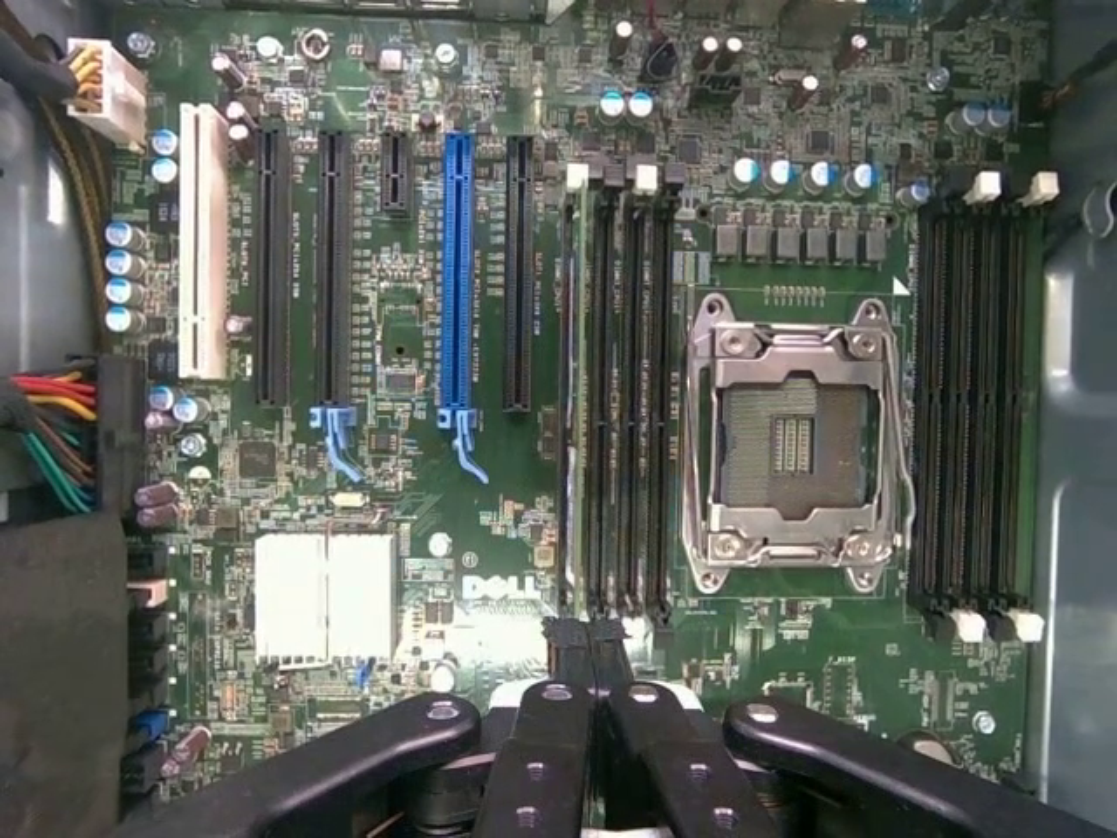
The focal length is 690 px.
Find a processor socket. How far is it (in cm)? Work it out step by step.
Location: (805, 480)
Edges: (798, 325), (798, 566)
Size in the image = 566 − 325 = 241 px
Real size ≈ 8.3 cm
Distance from the camera = focal length × real size / size in the image = 690 × 8.3 / 241 = 23.8 cm
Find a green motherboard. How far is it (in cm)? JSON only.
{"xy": [479, 557], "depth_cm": 23.6}
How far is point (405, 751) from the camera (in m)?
0.090
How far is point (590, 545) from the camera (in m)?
0.235
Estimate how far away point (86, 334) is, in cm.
22.3
